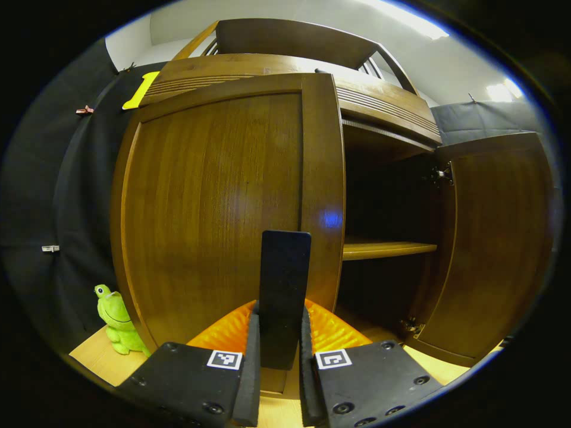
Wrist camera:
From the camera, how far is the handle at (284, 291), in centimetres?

12.0 centimetres

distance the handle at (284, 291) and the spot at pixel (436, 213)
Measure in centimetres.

35.2 centimetres

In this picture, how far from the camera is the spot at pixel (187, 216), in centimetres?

17.7 centimetres

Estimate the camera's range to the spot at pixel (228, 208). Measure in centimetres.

17.1 centimetres

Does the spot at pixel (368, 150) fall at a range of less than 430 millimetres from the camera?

yes

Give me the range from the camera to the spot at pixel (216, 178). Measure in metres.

0.174 metres

